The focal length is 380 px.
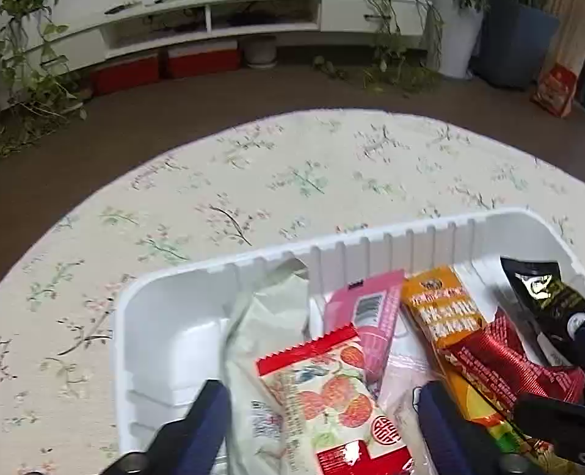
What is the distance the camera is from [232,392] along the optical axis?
14.8cm

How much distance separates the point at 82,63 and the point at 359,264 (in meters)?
1.861

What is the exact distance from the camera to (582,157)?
1404 millimetres

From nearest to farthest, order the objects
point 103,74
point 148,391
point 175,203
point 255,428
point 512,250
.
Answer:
point 255,428 → point 148,391 → point 512,250 → point 175,203 → point 103,74

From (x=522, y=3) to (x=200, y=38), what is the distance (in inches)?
65.13

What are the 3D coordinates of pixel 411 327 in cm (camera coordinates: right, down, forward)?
(7.0, 5.2, 21.0)

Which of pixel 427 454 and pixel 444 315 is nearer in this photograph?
pixel 427 454

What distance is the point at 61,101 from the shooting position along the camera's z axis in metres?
1.511

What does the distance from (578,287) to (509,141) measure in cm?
147.9

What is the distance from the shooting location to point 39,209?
1.110 metres

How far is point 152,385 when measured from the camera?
17.7 cm

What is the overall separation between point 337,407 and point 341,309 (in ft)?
0.262

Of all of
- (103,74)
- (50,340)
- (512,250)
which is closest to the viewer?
(50,340)

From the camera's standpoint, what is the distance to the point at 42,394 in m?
0.178

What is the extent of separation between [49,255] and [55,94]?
1.708m

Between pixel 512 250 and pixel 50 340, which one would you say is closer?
pixel 50 340

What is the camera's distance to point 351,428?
0.121 metres

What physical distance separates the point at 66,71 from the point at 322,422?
194.9cm

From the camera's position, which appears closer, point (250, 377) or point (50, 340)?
point (250, 377)

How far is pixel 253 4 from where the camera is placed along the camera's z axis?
1.664m

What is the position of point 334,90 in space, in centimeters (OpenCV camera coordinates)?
(17.8, -66.5, 160.4)

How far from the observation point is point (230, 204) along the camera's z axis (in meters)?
0.299

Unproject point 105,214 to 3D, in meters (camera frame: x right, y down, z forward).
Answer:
(-0.158, -0.024, 0.293)
